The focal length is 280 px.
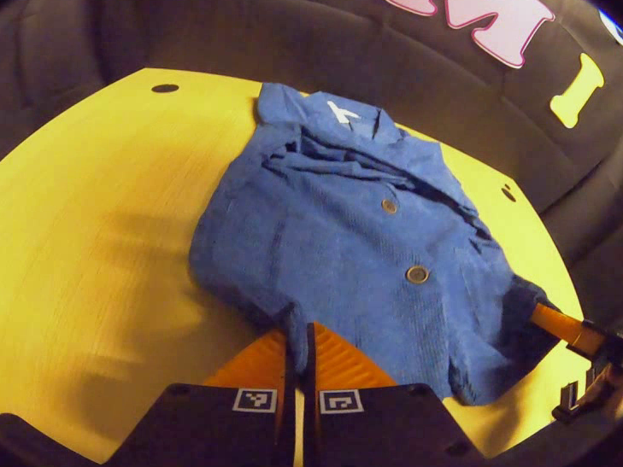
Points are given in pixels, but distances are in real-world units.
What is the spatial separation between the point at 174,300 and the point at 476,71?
0.681 meters

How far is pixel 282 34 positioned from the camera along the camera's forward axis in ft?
1.262

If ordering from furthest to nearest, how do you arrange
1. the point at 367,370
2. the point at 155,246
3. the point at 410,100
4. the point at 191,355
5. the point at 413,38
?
the point at 410,100 → the point at 413,38 → the point at 155,246 → the point at 191,355 → the point at 367,370

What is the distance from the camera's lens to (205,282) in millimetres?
173

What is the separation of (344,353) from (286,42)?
1.844 feet

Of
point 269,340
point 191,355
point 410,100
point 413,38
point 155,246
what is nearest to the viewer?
point 269,340

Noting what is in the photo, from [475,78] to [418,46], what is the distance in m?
0.156

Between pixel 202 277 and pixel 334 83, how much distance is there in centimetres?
51.4

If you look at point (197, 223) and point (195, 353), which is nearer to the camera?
point (195, 353)

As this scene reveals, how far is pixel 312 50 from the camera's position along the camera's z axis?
0.416 meters

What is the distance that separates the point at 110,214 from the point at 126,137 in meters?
0.153

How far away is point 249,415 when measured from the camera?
0.059 metres

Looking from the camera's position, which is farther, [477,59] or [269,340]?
[477,59]

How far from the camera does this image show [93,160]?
0.228m

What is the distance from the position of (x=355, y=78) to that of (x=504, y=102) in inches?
14.72

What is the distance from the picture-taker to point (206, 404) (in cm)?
6.2

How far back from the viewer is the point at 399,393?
0.227 ft

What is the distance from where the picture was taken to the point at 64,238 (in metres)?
0.162

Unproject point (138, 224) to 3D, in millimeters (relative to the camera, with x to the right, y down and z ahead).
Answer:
(-146, -9, 198)

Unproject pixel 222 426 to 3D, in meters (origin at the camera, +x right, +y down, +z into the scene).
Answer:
(-0.023, 0.059, 0.053)

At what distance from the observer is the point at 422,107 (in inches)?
20.57

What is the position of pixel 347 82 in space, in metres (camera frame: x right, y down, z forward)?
(0.078, -0.354, 0.482)

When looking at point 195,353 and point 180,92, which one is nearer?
point 195,353
